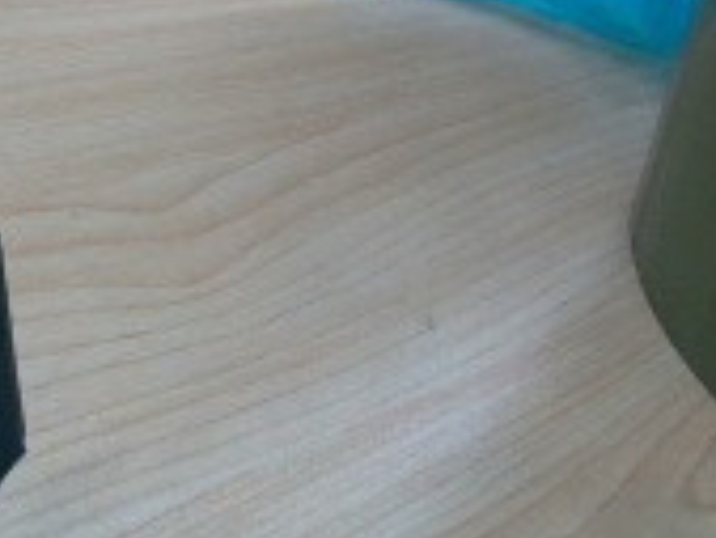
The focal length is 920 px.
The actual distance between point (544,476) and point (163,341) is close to 78 mm.
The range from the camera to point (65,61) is 254 mm.
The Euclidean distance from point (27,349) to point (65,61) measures 107 mm.
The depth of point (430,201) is 228 mm.
